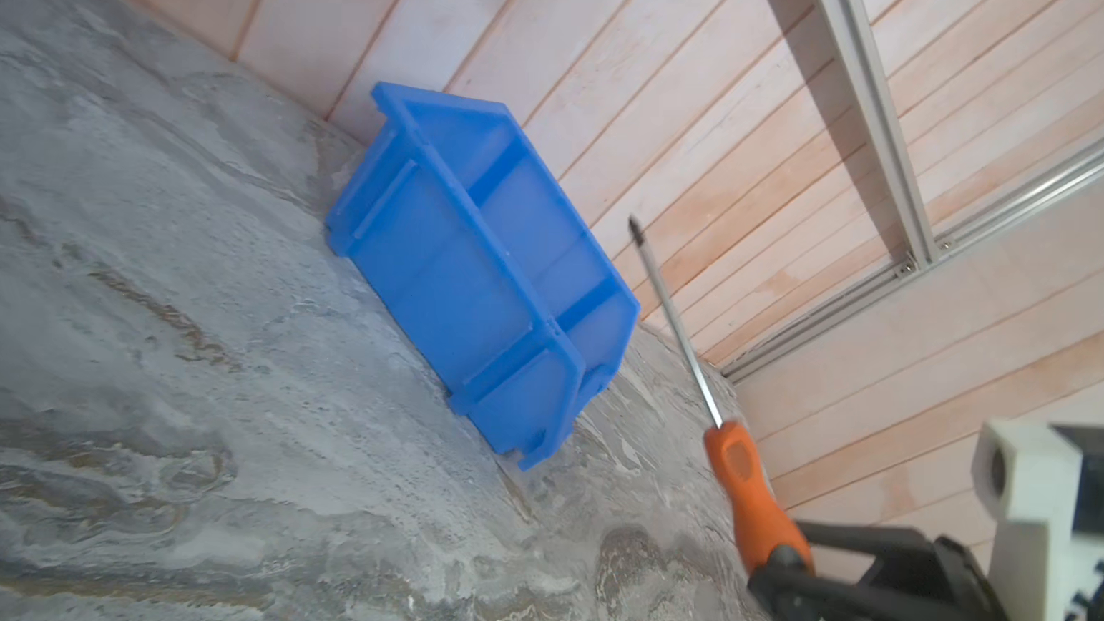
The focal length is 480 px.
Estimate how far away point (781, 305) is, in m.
0.845
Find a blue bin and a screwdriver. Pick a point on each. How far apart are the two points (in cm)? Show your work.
Blue bin: at (456, 225), depth: about 30.3 cm
Screwdriver: at (762, 526), depth: about 20.8 cm
Gap across the image: about 22.0 cm
Depth gap = 30.3 - 20.8 = 9.5 cm
Distance = sqrt(gap across the image^2 + depth gap^2) = sqrt(22.0^2 + 9.5^2) = 24.0 cm
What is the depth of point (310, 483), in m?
0.260
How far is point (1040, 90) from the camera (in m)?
0.598
